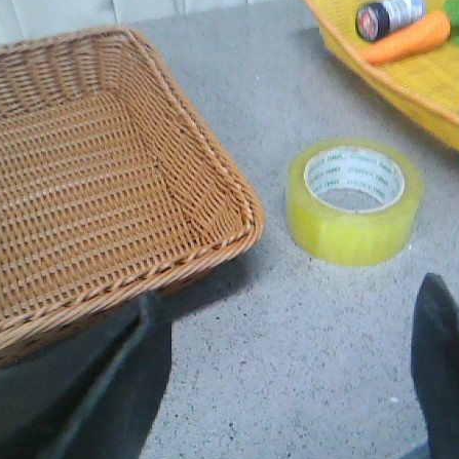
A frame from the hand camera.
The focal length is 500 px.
1. If I'm looking through this camera, how far away is the carrot @ column 429, row 31? Roughly is fine.
613 mm
2. How far off is the brown basket @ column 110, row 195 from whoever took this picture? Roughly is fine.
429 mm
3. Estimate how far the carrot @ column 429, row 31 lies from the tape @ column 347, row 236 in the physical scene. Roughly is fine.
354 mm
4. Does the tape @ column 347, row 236 stretch wider than 50 mm? (Y/N)
Y
5. Depth of the tape @ column 347, row 236 from the viewer? Roughly is fine.
381 mm
